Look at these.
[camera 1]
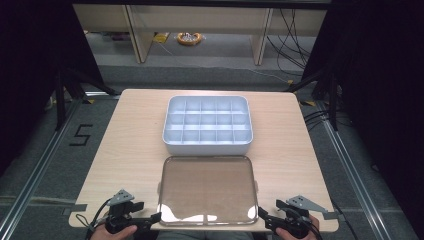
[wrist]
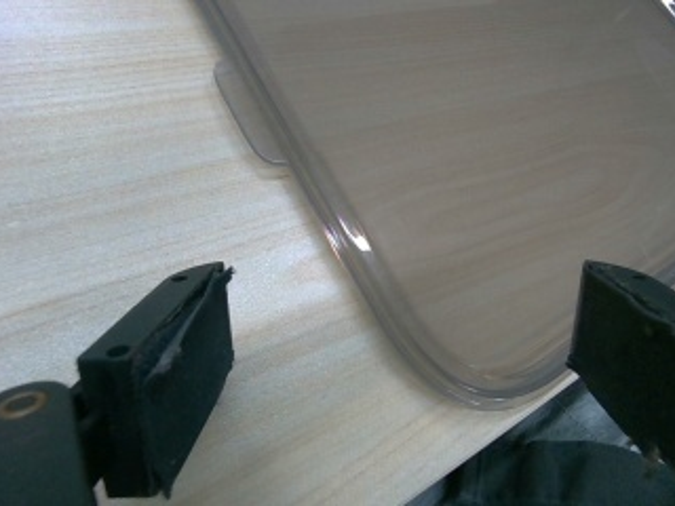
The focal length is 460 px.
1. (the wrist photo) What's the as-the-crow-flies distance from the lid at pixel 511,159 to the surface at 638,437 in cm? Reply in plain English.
approx 13.2 cm
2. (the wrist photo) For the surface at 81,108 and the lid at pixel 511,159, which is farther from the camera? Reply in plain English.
The lid at pixel 511,159 is further.
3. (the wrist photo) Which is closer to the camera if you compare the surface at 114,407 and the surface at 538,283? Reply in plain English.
Looks like the surface at 114,407.
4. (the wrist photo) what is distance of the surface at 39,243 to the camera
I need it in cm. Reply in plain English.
I'd say 11.7 cm.
